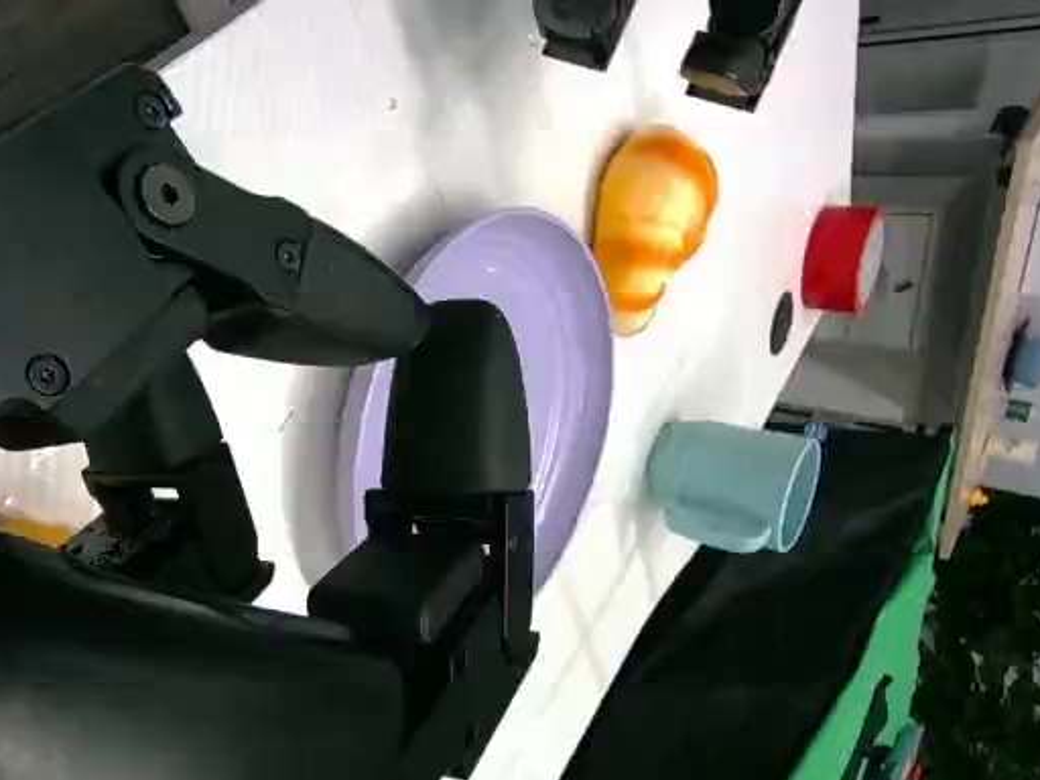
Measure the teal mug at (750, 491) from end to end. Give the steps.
Actual span ≈ 10.9 cm
Edge pixels: (648, 474), (811, 501)
Span in pixels = √((811 − 648)² + (501 − 474)²) = 165 px
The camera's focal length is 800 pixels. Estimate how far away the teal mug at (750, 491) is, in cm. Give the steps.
Depth = focal length × actual span / span in pixels = 800 × 10.9 / 165 = 52.8 cm
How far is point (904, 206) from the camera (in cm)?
190.4
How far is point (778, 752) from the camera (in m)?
0.88
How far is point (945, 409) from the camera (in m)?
1.93
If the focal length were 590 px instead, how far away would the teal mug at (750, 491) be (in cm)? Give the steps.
Depth = focal length × actual span / span in pixels = 590 × 10.9 / 165 = 39.0 cm
